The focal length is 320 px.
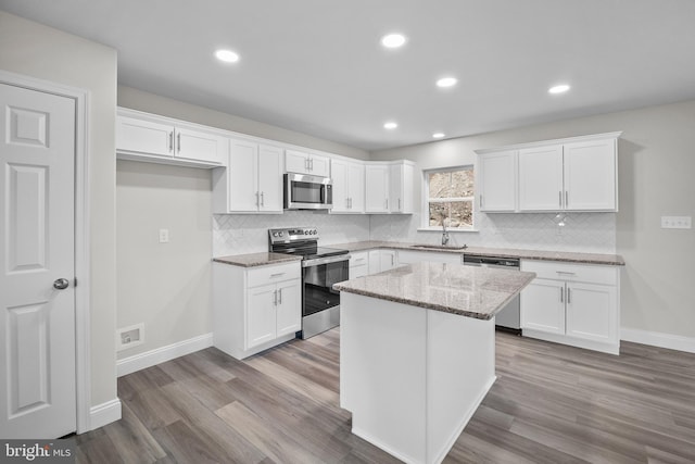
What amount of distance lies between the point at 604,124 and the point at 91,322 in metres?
5.03

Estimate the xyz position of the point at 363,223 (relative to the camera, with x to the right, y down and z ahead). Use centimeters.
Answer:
(27, -15, 552)

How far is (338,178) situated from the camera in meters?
4.48

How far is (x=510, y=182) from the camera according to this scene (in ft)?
12.8

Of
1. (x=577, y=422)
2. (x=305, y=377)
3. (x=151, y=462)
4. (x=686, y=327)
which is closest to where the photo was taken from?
(x=151, y=462)

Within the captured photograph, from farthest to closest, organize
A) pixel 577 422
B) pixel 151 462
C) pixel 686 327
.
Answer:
1. pixel 686 327
2. pixel 577 422
3. pixel 151 462

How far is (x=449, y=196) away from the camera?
189 inches

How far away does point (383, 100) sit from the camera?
316cm

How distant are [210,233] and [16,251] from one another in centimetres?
160

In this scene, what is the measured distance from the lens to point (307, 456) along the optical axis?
180cm

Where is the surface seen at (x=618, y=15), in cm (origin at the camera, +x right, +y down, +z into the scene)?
(155, -123, 184)

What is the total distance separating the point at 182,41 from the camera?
2.10m

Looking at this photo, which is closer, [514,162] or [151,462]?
[151,462]

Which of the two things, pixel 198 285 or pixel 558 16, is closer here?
pixel 558 16

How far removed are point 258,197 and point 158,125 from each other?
1.12m

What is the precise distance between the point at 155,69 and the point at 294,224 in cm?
225

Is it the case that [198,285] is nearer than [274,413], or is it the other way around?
[274,413]

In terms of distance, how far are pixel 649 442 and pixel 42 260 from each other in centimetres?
374

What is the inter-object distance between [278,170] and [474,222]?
2.75 meters

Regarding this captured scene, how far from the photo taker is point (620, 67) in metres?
2.47

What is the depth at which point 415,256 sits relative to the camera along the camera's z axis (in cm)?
441

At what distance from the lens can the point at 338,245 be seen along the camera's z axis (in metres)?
4.89

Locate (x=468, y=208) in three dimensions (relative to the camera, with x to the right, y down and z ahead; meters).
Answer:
(1.74, -0.34, 4.62)
